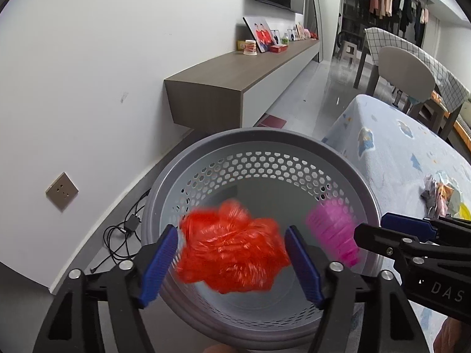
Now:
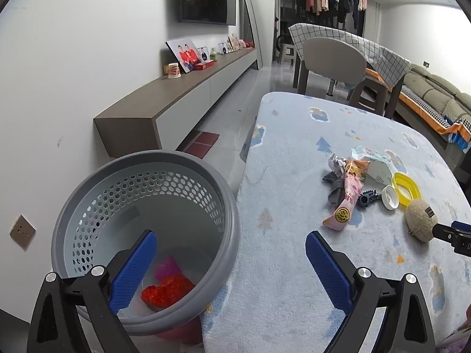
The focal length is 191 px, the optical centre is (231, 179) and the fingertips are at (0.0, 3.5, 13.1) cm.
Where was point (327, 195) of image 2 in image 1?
[424, 211]
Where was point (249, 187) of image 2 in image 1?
[377, 191]
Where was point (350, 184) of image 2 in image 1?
[443, 206]
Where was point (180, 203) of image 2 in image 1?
[288, 191]
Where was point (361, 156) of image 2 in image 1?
[446, 182]
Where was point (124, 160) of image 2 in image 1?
[241, 134]
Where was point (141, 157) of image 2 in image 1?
[263, 134]
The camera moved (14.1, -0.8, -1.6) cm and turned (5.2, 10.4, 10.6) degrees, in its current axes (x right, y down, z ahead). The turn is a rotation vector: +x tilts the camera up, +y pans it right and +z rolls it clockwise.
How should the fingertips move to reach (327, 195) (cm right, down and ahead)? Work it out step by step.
Same point in image 1: (424, 211)
Lens distortion: too large to triangulate
Estimated depth ~ 24.9 cm
Right of the camera ~ 13.7 cm
Down from the camera ~ 2.4 cm
From the fingertips = (right, down, depth) - fingertips = (13.7, 2.4, 24.9) - (0.0, 3.5, 13.1) = (13.7, -1.1, 11.8) cm
Would the fingertips close on that exact spot? no
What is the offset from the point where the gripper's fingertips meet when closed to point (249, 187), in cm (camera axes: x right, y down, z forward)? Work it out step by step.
Same point in image 1: (377, 191)
Lens distortion: too large to triangulate
Estimated depth ~ 26.0 cm
Right of the camera = (x - centre x) * depth / focal length = (249 - 231) * 26.0 / 191 = 2.5 cm
Down from the camera = (y - centre y) * depth / focal length = (187 - 179) * 26.0 / 191 = 1.1 cm
From the fingertips = (right, down, depth) - fingertips = (2.5, 1.1, 26.0) - (0.0, 3.5, 13.1) = (2.5, -2.4, 12.9) cm
Would the fingertips close on that exact spot? no
